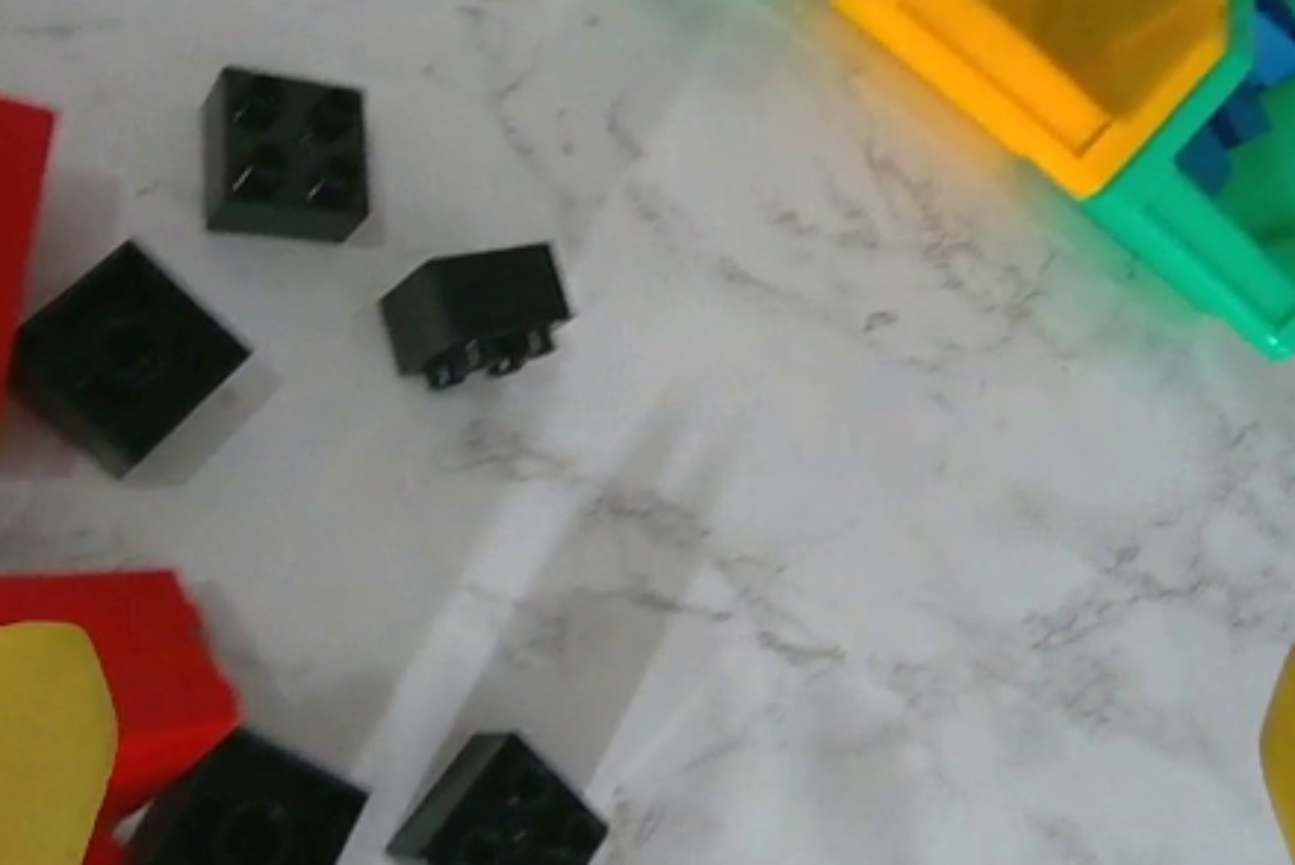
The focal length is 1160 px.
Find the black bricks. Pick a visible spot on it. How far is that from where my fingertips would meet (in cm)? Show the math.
Where the fingertips would meet: at (686, 692), depth ≈ 9.5 cm
Black bricks: at (284, 152), depth ≈ 24.5 cm
Ahead = object depth − fingertip depth = 24.5 − 9.5 = 15.0 cm
Right of the fingertips ≈ -8.4 cm
Down from the fingertips ≈ -6.8 cm
Distance = √(ahead² + right² + down²) = √(15.0² + (-8.4)² + (-6.8)²) = 18.5 cm
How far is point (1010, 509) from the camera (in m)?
0.38
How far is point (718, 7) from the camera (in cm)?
36.6
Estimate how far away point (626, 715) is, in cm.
27.7
